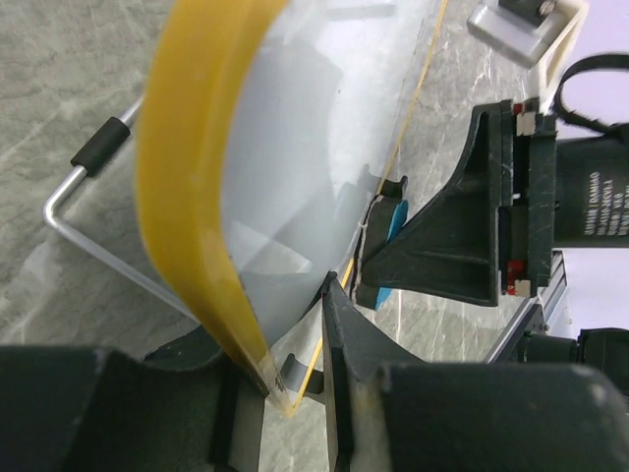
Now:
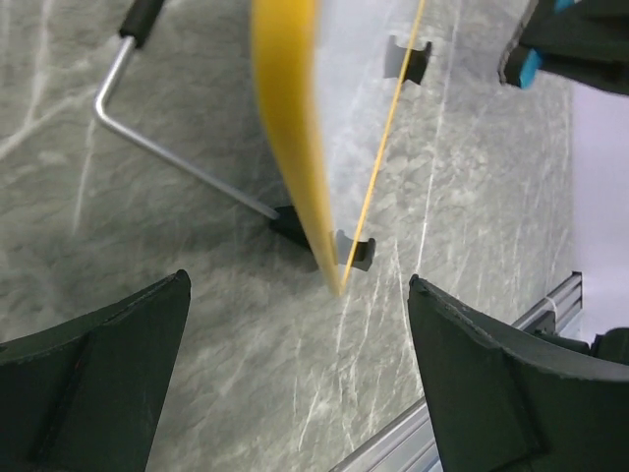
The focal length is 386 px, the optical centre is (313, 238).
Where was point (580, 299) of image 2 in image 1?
[563, 276]
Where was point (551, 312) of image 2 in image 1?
[538, 305]
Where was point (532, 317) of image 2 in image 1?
[520, 316]
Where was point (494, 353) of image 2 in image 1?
on the gripper
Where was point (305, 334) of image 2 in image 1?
[296, 450]
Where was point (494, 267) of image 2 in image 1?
hidden
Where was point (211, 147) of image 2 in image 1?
[161, 319]
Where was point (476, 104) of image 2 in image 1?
[433, 139]
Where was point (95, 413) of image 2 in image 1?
on the gripper
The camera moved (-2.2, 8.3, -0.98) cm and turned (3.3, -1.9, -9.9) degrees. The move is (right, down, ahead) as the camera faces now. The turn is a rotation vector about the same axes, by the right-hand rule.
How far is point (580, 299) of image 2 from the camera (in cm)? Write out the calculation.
In image 1: (563, 276)
Lens distortion: small
Corrected for the turn = (563, 276) rotated by (-3.3, 1.9, 9.9) degrees = (572, 345)
Disparity in y = 345 - 299 = 46 px
Pixels from centre = 345 - 238 = 107 px
Depth = (focal length × move down - pixels from centre × move ahead) / disparity = (386 × 8.3 - 107 × (-0.98)) / 46 = (3203.8 - (-104.86)) / 46 = 3308.66 / 46 = 71.9 cm
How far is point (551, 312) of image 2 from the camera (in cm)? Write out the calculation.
In image 1: (538, 305)
Lens distortion: small
Corrected for the turn = (538, 305) rotated by (-3.3, 1.9, 9.9) degrees = (541, 370)
Disparity in y = 370 - 312 = 58 px
Pixels from centre = 370 - 238 = 132 px
Depth = (focal length × move down - pixels from centre × move ahead) / disparity = (386 × 8.3 - 132 × (-0.98)) / 58 = (3203.8 - (-129.36)) / 58 = 3333.16 / 58 = 57.5 cm
